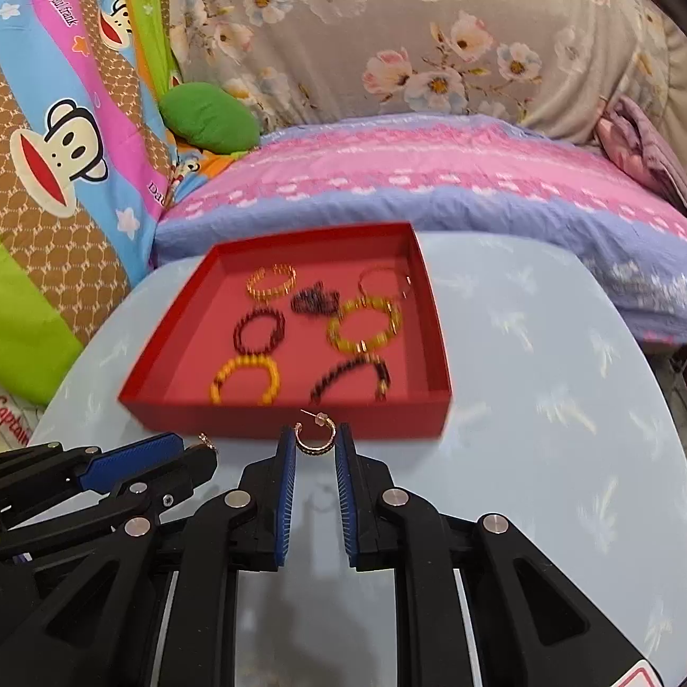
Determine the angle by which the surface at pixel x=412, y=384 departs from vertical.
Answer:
about 88 degrees
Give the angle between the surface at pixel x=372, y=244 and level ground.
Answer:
about 87 degrees
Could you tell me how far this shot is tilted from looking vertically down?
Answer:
about 46 degrees
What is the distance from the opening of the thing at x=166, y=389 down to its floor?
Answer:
about 49 mm
